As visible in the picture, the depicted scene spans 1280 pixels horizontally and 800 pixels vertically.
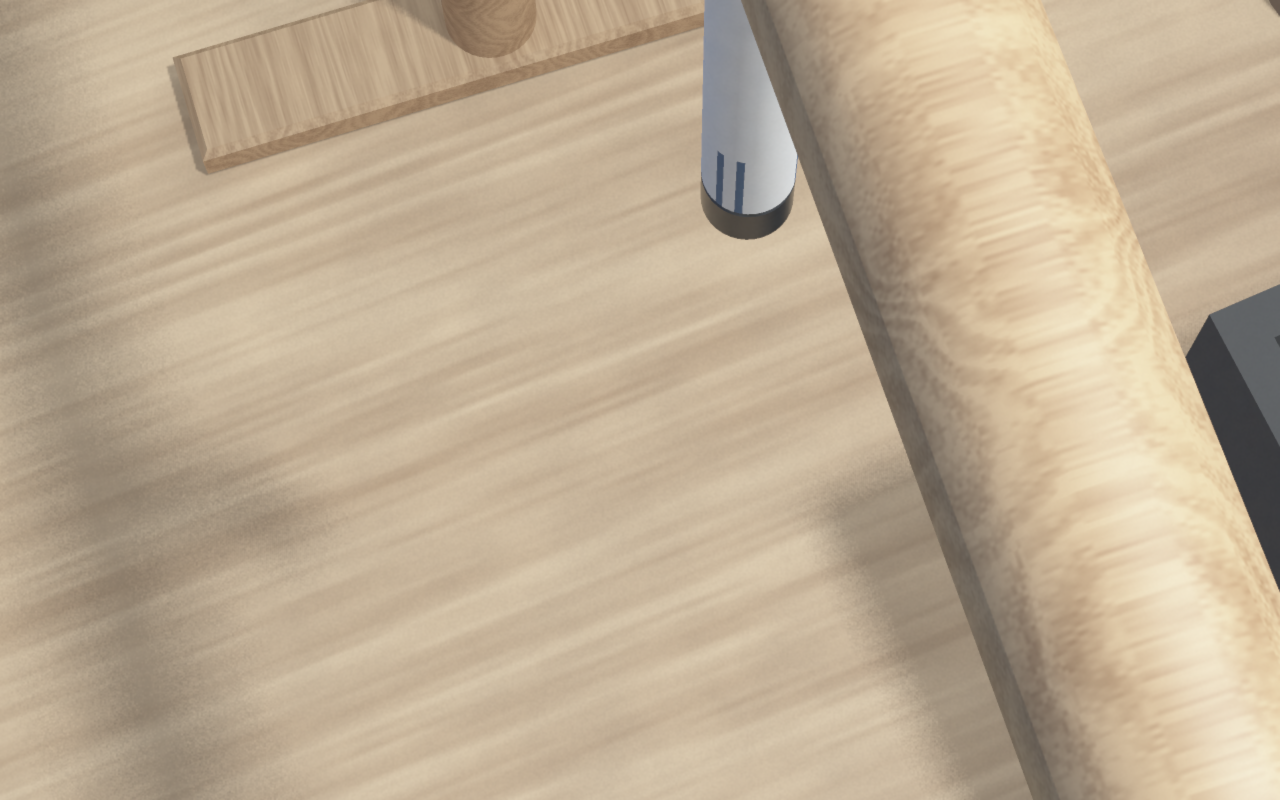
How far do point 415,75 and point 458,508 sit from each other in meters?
0.111

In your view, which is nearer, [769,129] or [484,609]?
[769,129]

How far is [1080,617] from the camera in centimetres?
20.0

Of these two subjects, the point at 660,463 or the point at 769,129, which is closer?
the point at 769,129

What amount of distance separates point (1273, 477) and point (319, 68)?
31.8 cm

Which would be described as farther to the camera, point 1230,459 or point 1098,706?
point 1230,459

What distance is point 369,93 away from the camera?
68.3cm

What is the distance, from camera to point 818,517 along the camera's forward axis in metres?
0.660

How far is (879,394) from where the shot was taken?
26.35 inches

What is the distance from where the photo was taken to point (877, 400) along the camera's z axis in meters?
0.669

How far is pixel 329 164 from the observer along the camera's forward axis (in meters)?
0.690

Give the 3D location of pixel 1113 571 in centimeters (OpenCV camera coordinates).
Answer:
(3.5, 1.3, 19.9)

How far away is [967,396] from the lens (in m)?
0.206

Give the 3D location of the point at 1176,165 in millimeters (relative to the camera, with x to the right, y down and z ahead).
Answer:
(136, -59, 687)

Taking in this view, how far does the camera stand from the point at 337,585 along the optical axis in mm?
657

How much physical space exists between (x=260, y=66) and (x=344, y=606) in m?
0.140

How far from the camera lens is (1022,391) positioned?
0.204 metres

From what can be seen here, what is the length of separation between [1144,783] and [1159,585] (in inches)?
0.57

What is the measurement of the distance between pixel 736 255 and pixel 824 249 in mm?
22

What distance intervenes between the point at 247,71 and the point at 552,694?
176 millimetres

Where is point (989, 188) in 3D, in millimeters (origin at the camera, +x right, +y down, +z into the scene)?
(27, -16, 208)

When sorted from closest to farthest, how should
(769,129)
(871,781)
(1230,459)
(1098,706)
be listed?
(1098,706)
(769,129)
(1230,459)
(871,781)

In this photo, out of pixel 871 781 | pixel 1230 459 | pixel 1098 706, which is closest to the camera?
pixel 1098 706
